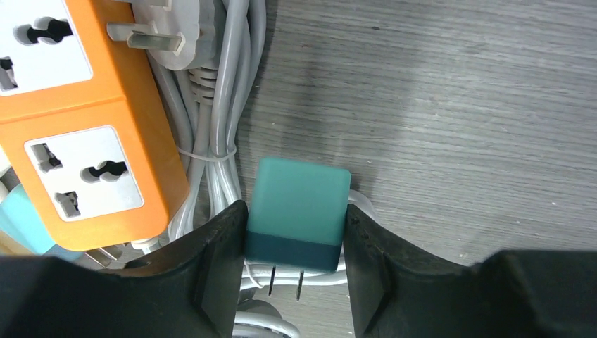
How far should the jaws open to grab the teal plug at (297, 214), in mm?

39 mm

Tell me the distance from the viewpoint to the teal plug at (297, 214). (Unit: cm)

12.4 cm

